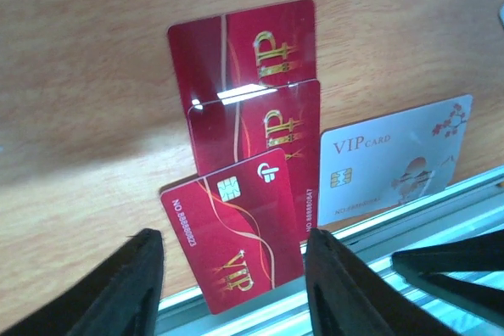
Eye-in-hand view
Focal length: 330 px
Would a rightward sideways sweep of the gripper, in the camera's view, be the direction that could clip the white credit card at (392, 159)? yes
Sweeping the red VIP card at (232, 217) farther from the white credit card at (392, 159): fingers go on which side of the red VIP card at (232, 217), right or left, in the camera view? right
